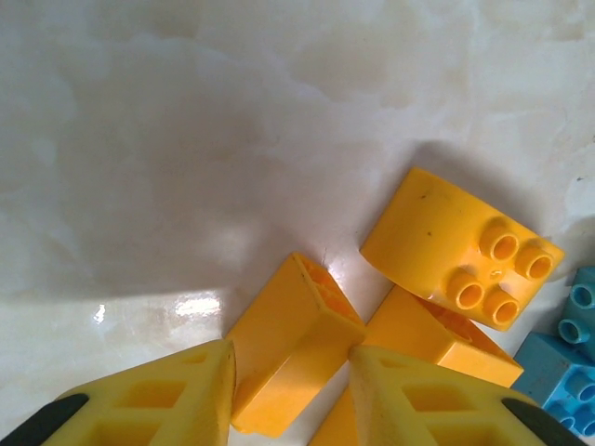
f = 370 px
**Question:** Which way should the legos slide to reach the nearer side edge of the photo, right or left?
**Answer:** Right.

**Question:** Two claims: the yellow brick at (296, 321) is to the left of the legos, or the yellow brick at (296, 321) is to the right of the legos, from the camera's view. Which direction appears in the false claim: right or left?
**Answer:** Right.

**Question:** If the photo were rotated 90 degrees clockwise, which would be further left: the yellow brick at (296, 321) or the legos?
**Answer:** The yellow brick.

